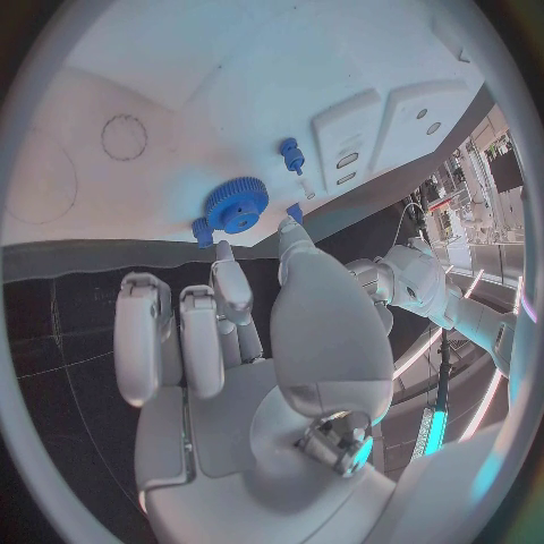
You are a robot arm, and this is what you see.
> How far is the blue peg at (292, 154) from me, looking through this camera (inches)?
3.8 inches.
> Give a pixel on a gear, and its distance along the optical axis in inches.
(236, 204), 4.9 inches
